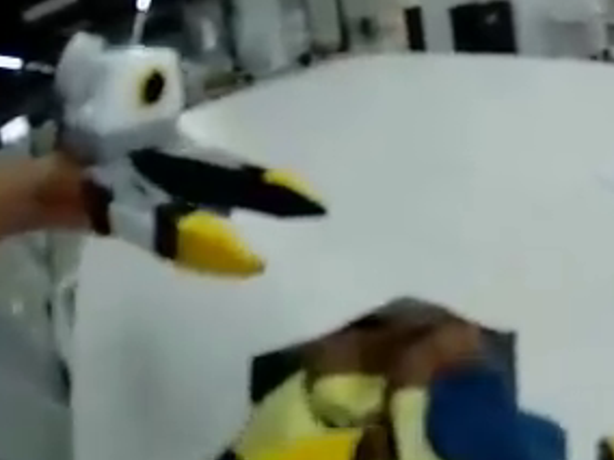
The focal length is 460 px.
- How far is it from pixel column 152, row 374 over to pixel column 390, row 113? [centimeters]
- 67.2 centimeters
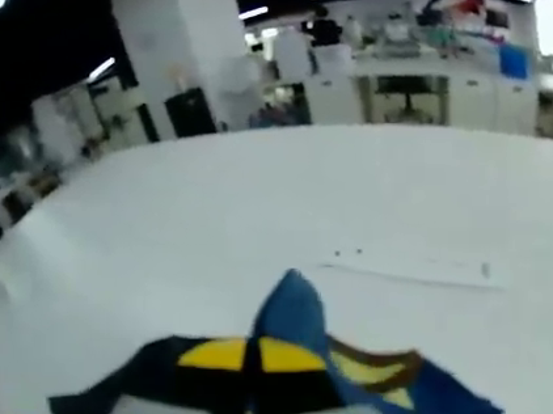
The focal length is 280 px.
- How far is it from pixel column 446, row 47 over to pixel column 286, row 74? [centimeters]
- 413.6 centimeters
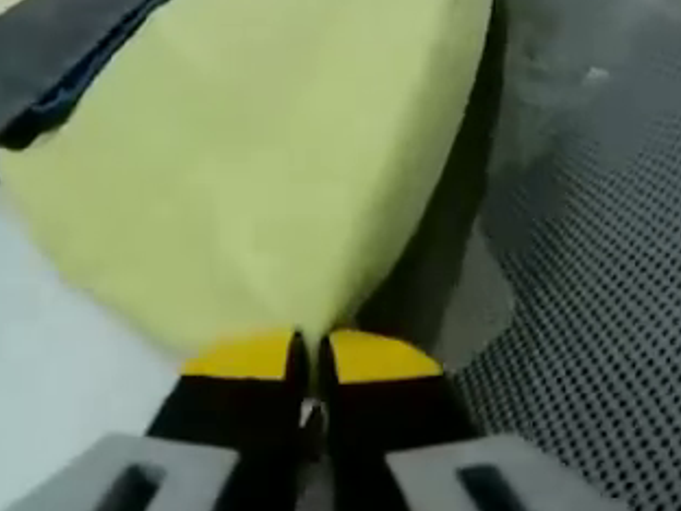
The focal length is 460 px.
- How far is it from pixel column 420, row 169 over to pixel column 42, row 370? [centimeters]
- 18.1 centimeters
